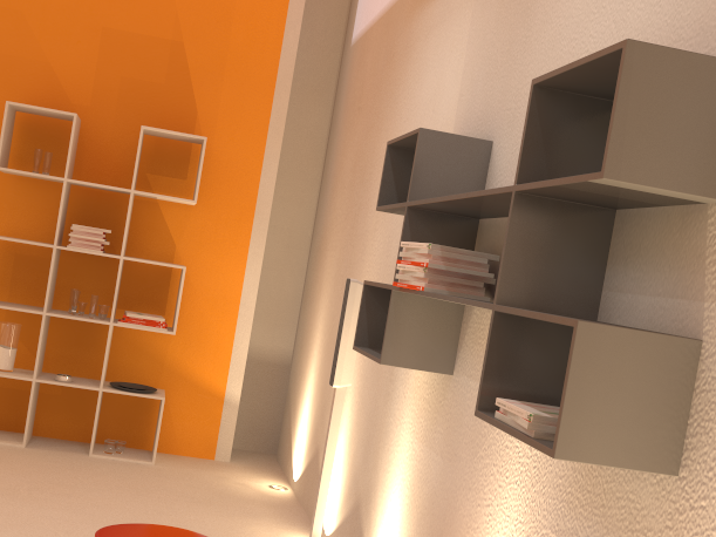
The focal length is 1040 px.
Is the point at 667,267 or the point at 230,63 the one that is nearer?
the point at 667,267

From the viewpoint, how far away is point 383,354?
3436 millimetres

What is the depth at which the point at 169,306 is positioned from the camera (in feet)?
21.6

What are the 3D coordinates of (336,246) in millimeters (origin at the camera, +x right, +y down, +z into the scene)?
(-125, -125, 6075)

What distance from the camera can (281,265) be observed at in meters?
7.21

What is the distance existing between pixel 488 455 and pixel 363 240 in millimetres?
2424

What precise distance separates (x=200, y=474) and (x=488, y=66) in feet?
11.3

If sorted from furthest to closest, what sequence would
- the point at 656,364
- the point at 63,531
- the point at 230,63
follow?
1. the point at 230,63
2. the point at 63,531
3. the point at 656,364

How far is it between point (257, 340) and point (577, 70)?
17.0 feet

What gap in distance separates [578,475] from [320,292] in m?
4.04

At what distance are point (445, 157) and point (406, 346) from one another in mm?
636

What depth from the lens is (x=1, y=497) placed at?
4.88 metres

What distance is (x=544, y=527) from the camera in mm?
2559

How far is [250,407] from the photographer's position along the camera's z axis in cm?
720

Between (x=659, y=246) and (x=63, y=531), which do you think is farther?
(x=63, y=531)

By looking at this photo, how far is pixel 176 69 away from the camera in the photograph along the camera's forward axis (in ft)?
21.5

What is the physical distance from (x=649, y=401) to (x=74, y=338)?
16.6 ft

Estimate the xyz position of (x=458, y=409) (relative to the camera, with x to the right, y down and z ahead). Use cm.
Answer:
(32, 46, 336)

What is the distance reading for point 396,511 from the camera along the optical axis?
3.88 m

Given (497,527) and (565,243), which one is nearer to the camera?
(565,243)

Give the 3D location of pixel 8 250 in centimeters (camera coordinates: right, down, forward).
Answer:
(-218, -11, 638)

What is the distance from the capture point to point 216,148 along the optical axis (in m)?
6.61

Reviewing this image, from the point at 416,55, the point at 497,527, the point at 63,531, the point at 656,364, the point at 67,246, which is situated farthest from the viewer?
the point at 67,246
